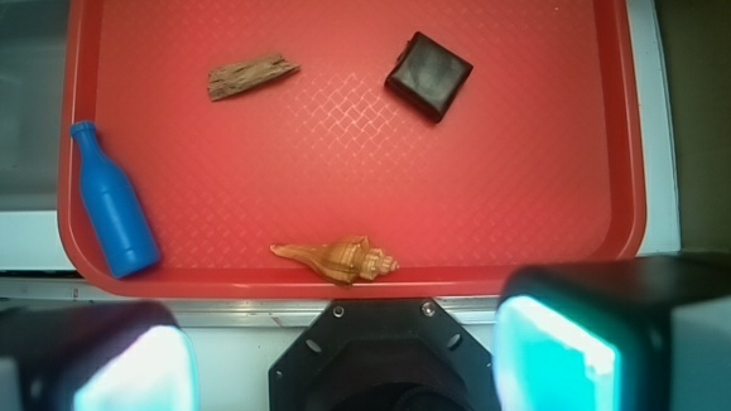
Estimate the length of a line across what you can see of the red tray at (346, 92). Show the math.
Physical size ≈ 43.2 cm
Edges: (63, 92), (635, 92)
Size in pixels = 635 − 63 = 572 px
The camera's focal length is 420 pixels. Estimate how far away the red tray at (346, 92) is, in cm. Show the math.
Distance = focal length × physical size / size in pixels = 420 × 43.2 / 572 = 31.7 cm
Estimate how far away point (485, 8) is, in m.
0.326
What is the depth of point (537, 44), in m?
0.324
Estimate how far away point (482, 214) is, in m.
0.309
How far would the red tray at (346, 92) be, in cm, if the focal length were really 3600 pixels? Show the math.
Distance = focal length × physical size / size in pixels = 3600 × 43.2 / 572 = 271.9 cm
